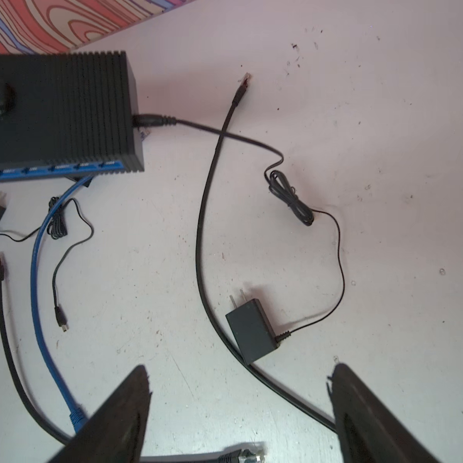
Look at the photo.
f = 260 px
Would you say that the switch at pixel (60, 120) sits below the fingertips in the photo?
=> No.
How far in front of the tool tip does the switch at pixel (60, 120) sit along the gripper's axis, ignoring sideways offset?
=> 10.5 centimetres more.
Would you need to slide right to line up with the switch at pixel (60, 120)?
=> no
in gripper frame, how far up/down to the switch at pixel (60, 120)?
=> Move 7.3 centimetres up.
